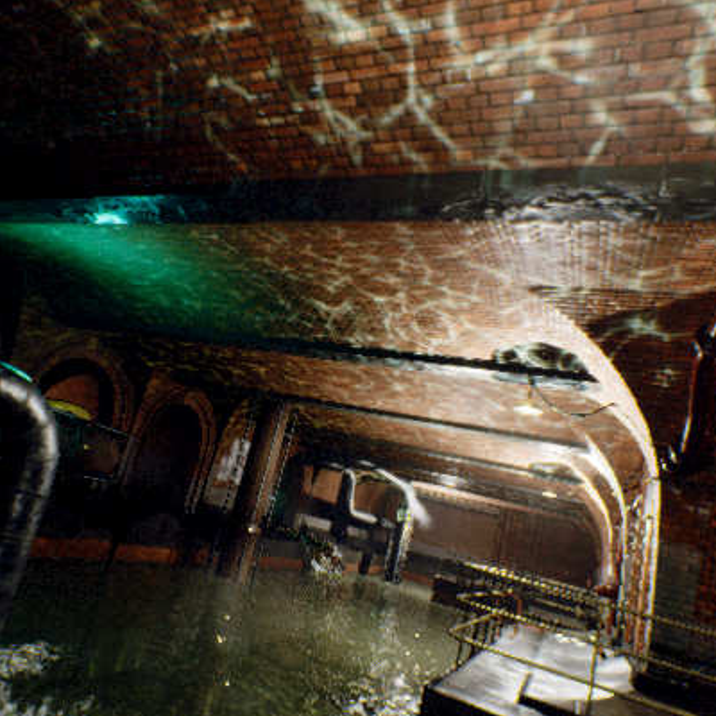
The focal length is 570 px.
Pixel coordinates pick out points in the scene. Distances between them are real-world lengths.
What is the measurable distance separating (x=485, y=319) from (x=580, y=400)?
410cm

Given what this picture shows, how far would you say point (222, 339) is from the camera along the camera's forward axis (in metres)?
11.5

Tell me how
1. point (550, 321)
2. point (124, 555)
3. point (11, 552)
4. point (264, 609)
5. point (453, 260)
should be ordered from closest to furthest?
point (11, 552) < point (453, 260) < point (550, 321) < point (124, 555) < point (264, 609)

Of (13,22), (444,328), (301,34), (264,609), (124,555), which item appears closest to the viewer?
(301,34)

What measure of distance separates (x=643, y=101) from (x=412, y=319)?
17.2 feet

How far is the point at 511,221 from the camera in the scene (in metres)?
5.32

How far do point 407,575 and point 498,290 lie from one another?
119 ft

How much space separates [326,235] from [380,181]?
184cm

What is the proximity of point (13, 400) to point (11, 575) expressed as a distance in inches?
78.0

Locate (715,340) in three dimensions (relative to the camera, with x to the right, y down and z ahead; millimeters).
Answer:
(3621, -162, 6457)

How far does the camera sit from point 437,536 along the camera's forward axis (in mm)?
42698

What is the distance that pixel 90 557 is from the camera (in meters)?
14.2

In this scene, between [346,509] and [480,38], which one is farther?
[346,509]

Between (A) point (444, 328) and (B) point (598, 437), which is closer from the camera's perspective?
(A) point (444, 328)

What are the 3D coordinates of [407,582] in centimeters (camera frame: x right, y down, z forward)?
(318, 1560, 4005)

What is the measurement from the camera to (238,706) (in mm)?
17887

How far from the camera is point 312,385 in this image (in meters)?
15.3

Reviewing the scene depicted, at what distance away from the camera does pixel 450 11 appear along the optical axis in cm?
390

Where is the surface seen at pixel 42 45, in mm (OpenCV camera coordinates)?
(-2863, -2819, 4906)

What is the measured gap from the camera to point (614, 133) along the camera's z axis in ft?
14.4

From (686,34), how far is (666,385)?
199 inches

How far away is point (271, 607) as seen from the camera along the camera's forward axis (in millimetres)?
23738
